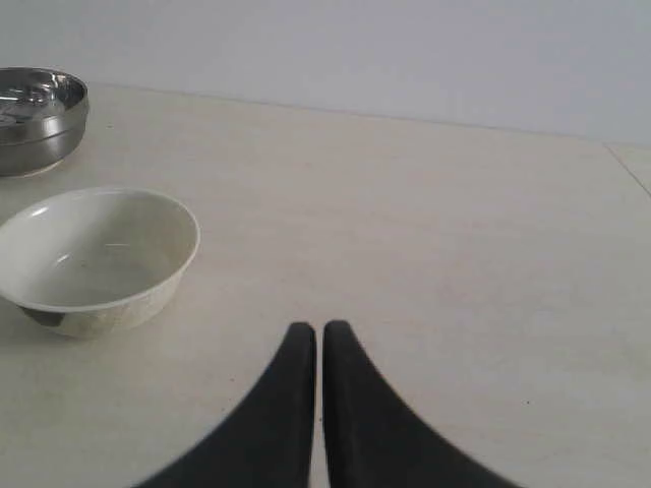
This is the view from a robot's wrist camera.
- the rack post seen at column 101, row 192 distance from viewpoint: No rack post in this image.
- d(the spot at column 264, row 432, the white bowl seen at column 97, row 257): 354 millimeters.
